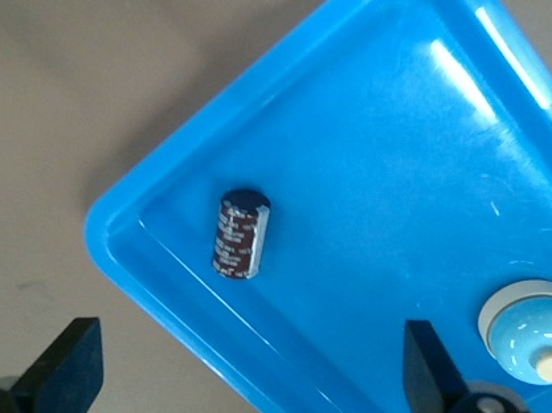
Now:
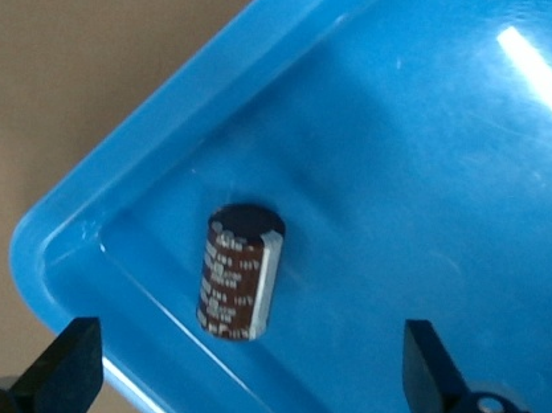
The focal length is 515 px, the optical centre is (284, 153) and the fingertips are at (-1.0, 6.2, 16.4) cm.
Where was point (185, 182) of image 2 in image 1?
[202, 176]
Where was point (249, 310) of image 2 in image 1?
[248, 258]
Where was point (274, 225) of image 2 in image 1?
[263, 202]
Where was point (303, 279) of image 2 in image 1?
[282, 238]
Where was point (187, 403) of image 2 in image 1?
[204, 328]
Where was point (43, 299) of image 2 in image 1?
[106, 259]
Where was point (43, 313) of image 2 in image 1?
[106, 269]
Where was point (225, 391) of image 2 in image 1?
[229, 320]
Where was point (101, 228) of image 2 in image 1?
[141, 210]
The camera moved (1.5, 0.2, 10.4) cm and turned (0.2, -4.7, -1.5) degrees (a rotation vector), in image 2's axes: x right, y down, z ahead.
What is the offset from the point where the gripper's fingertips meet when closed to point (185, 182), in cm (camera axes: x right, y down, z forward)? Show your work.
Same point in image 1: (202, 176)
Lens distortion: small
Without the rotation = (202, 176) rotated by (-0.2, 4.7, 1.5) degrees = (244, 176)
Shift in x = 244 - 185 = 59 px
Pixels from centre = 244 - 284 = -40 px
Depth = (focal length · move right - pixels from centre · move ahead) / shift = (515 · 1.5 - (-40) · 10.4) / 59 = (772.5 - (-416)) / 59 = 1188.5 / 59 = 20.1 cm
Right of the camera = (x - centre x) · depth / focal length = (185 - 284) · 20.1 / 515 = -3.9 cm
Down from the camera = (y - centre y) · depth / focal length = (182 - 153) · 20.1 / 515 = 1.1 cm
Offset = (right, down, depth) - fingertips = (-3.9, 1.1, 20.1) - (-1.0, 6.2, 16.4) = (-2.9, -5.1, 3.7) cm
Between the fingers? no
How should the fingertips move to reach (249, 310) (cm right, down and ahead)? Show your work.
Same point in image 1: (248, 258)
Lens distortion: small
Without the rotation = (248, 258) rotated by (-0.2, 4.7, 1.5) degrees = (288, 259)
Shift in y = 259 - 310 = -51 px
Pixels from centre = 259 - 153 = 106 px
Depth = (focal length · move down - pixels from centre · move ahead) / shift = (515 · 0.2 - 106 · 10.4) / (-51) = (103 - 1102.4) / (-51) = -999.4 / (-51) = 19.6 cm
Right of the camera = (x - centre x) · depth / focal length = (249 - 284) · 19.6 / 515 = -1.3 cm
Down from the camera = (y - centre y) · depth / focal length = (310 - 153) · 19.6 / 515 = 6.0 cm
Offset = (right, down, depth) - fingertips = (-1.3, 6.0, 19.6) - (-1.0, 6.2, 16.4) = (-0.3, -0.2, 3.2) cm
Between the fingers? no
